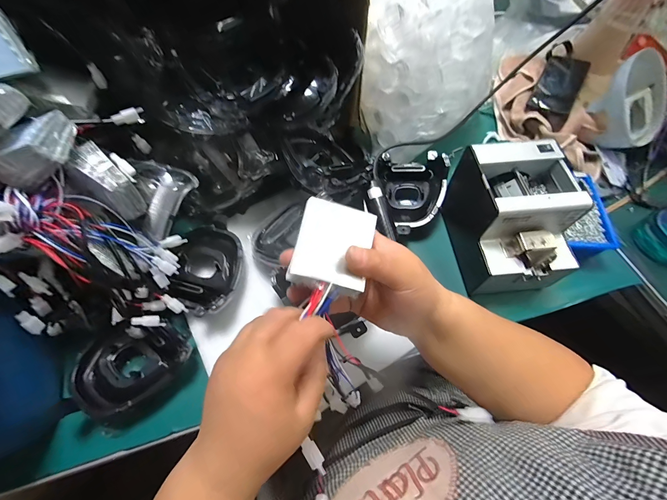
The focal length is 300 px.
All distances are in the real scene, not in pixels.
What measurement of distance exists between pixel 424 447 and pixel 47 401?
0.484 m

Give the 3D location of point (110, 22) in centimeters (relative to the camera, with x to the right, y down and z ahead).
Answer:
(-29.1, -29.8, 38.7)

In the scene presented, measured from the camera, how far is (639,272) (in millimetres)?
478

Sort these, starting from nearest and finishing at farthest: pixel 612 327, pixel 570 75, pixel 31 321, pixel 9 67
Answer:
pixel 9 67 < pixel 31 321 < pixel 612 327 < pixel 570 75

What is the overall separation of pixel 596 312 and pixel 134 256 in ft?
2.584

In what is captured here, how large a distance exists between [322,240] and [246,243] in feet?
0.850

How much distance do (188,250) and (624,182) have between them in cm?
79.9

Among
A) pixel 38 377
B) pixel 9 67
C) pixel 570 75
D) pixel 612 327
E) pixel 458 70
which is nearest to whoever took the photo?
pixel 9 67

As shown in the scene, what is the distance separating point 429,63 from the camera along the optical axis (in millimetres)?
462

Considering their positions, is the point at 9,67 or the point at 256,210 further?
the point at 256,210

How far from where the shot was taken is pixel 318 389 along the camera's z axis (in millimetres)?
225

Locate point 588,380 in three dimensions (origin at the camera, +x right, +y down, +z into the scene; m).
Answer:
(0.255, 0.131, 0.296)

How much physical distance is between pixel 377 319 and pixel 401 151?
0.372 m

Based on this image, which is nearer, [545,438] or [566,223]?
[545,438]

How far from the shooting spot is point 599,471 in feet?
0.674

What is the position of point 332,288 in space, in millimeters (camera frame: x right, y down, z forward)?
(-1, 30, 231)

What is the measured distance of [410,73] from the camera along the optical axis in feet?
1.563

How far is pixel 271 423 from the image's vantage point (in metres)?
0.197

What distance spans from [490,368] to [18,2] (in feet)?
2.058

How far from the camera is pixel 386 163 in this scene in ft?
1.764

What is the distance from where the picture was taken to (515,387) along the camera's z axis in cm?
27.3

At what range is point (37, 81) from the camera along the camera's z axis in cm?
34.7

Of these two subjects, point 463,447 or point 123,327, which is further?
point 123,327
